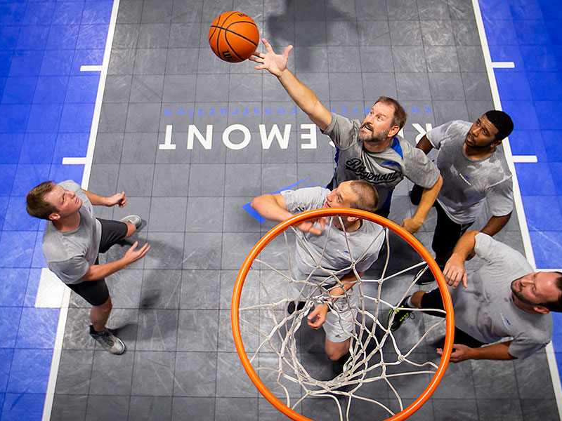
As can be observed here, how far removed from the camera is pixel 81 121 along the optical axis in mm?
5270

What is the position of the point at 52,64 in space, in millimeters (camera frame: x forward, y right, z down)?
(5653, -3051, -1946)

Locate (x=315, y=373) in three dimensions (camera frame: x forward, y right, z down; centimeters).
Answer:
(395, 33, 154)

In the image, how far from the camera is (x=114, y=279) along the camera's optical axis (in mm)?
4419

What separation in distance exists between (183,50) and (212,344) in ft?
12.5

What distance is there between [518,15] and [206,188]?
4.92 meters

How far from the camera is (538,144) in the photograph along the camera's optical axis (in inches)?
197

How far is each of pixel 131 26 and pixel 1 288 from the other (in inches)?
147

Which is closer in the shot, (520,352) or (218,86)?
(520,352)

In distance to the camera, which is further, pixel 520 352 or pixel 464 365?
pixel 464 365

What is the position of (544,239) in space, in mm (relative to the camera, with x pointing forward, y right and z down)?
(4520, 2877, 319)

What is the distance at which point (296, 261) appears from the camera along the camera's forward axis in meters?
3.47

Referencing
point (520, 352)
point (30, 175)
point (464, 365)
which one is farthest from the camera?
point (30, 175)

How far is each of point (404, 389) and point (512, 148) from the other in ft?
10.2

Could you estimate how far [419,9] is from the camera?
5790 millimetres

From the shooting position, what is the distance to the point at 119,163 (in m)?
4.99

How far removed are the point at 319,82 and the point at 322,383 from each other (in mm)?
3648

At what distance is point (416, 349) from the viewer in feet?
13.3

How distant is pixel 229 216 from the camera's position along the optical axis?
4688mm

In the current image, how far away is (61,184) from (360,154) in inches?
97.0

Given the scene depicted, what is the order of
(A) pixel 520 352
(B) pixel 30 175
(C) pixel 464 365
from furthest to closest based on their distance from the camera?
(B) pixel 30 175 > (C) pixel 464 365 > (A) pixel 520 352

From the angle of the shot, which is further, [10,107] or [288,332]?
[10,107]

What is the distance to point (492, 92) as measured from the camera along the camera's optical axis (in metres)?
5.26
